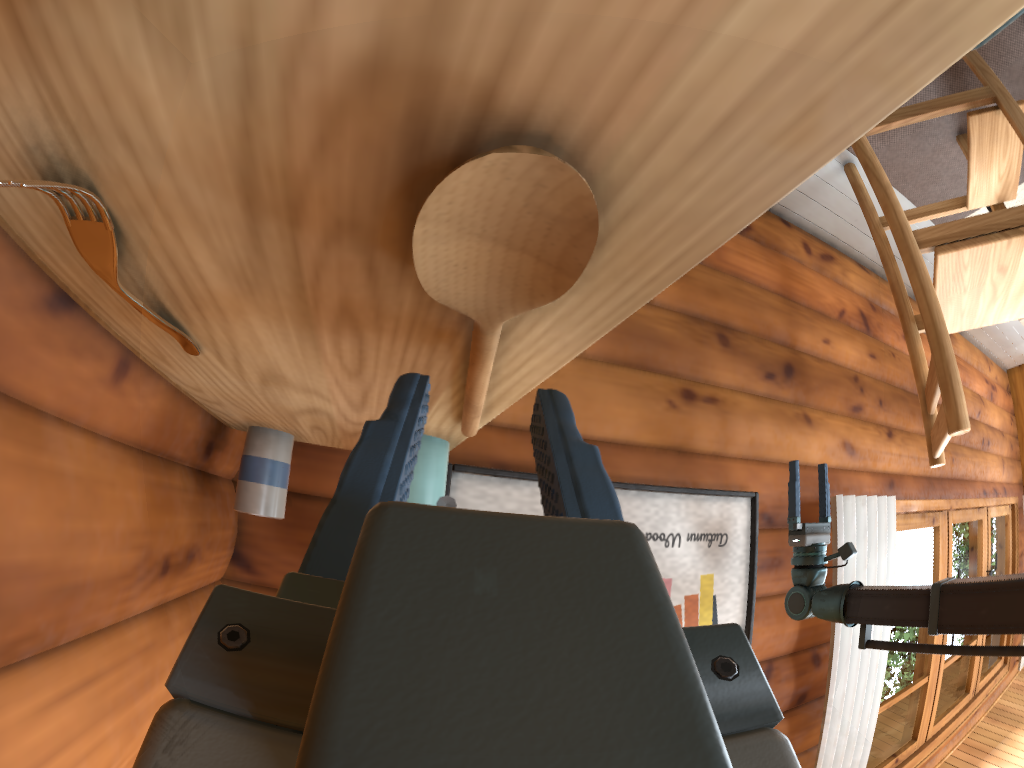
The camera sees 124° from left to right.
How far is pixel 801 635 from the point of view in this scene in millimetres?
877

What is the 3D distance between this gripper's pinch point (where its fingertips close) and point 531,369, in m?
0.077

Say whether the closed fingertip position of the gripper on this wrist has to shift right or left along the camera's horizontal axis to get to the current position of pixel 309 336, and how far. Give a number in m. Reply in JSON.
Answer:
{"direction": "left", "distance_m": 0.089}

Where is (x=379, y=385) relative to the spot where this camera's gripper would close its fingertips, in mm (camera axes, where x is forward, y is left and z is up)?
(122, 72, 6)

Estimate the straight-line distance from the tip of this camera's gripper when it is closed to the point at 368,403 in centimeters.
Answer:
19.4

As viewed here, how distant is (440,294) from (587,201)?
0.199 feet

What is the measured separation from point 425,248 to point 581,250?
4.2 centimetres

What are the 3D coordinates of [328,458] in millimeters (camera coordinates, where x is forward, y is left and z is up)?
(692, 284, -115)

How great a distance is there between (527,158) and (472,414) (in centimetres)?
21.3

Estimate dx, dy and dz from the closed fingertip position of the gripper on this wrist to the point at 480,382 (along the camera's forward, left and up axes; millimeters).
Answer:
(58, 4, 7)

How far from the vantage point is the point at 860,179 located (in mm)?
960

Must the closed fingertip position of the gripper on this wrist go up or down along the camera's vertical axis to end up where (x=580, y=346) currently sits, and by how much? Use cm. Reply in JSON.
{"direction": "up", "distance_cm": 2.3}

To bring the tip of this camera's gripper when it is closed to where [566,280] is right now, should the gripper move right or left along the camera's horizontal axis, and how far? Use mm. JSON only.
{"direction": "right", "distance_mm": 27}

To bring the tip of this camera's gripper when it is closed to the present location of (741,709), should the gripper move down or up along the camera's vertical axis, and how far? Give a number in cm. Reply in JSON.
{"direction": "down", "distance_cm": 3.7}

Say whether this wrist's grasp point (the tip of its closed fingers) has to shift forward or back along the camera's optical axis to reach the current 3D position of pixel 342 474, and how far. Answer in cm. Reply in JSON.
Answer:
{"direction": "back", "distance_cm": 6.6}

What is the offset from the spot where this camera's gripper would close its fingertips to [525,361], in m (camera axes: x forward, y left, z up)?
(0.062, -0.018, 0.018)

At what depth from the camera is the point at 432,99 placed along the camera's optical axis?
0.086m

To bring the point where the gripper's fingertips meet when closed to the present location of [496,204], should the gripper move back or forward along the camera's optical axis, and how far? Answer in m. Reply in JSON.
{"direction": "back", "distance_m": 0.059}

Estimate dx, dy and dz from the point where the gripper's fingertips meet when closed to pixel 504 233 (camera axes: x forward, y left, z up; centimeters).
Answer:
(-4.5, -0.9, 4.7)

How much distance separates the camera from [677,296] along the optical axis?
3.314ft
